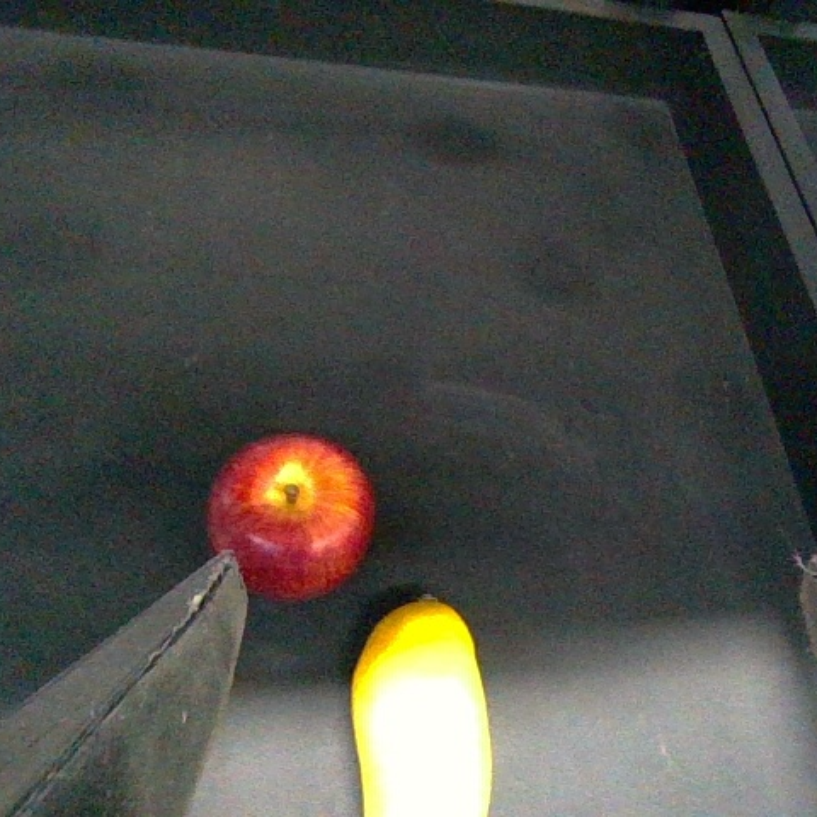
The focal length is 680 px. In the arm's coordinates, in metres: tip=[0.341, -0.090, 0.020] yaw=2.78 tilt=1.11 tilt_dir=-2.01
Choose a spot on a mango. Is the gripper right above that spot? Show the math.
Mango: at (422, 717)
Spot straight below the gripper: (392, 751)
Gap right in the picture ≈ 0.012 m
Gap up in the picture ≈ 0.013 m
Picture right, in the arm's axes = (cos(yaw), sin(yaw)) = (cos(2.78), sin(2.78)) = (-0.935, 0.354)
Picture up, in the arm's axes = (-sin(yaw), cos(yaw)) = (-0.354, -0.935)
Move = gap right * picture right + gap up * picture up = 0.012 * (-0.935, 0.354) + 0.013 * (-0.354, -0.935) = (-0.016, -0.008) m
Goal = tip + move = (0.341, -0.090) + (-0.016, -0.008) = (0.325, -0.098) m
Distance to move = sqrt((-0.016)^2 + (-0.008)^2) = 0.018 m
Lined up (within 0.02 m)? 0.018 < 0.02, so yes
